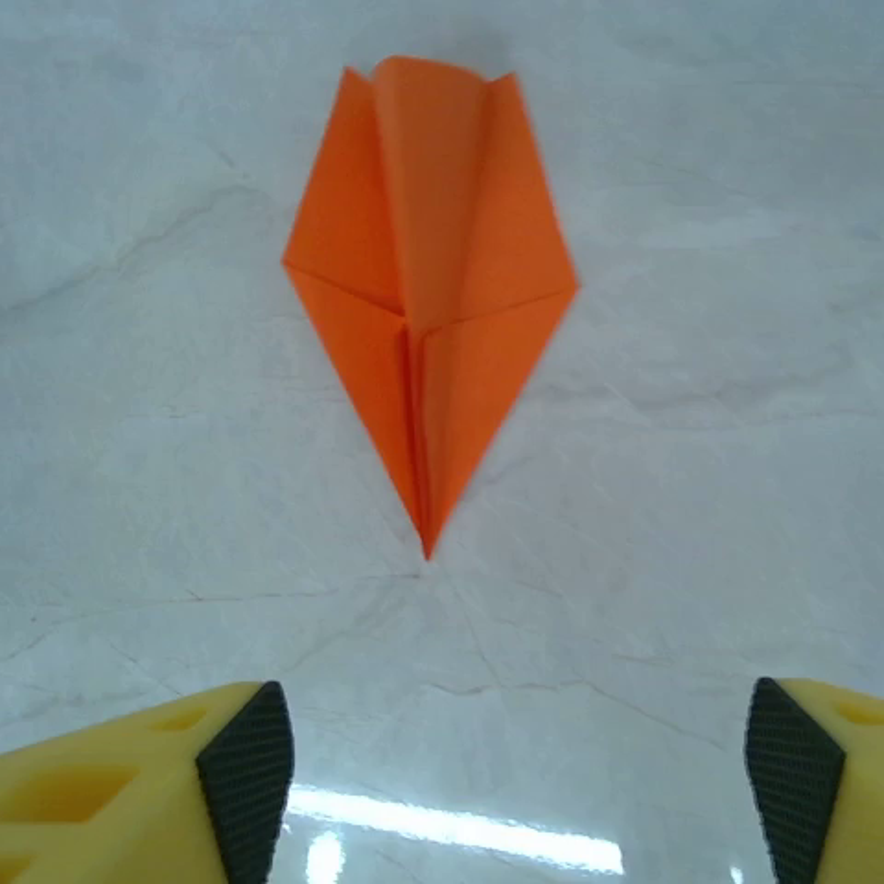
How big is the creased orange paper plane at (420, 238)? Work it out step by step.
Real size ≈ 15.4 cm
Edges: (372, 76), (484, 450)
Apparent size = √((484 - 372)² + (450 - 76)²) = 390 px
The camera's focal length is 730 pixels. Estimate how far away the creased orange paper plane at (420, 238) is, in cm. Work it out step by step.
Depth = focal length · real size / apparent size = 730 · 15.4 / 390 = 28.8 cm
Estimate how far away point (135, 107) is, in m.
0.322
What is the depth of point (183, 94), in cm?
32.1
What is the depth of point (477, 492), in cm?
30.6
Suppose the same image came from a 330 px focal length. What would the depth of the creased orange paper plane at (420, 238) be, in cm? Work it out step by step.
Depth = focal length · real size / apparent size = 330 · 15.4 / 390 = 13.0 cm
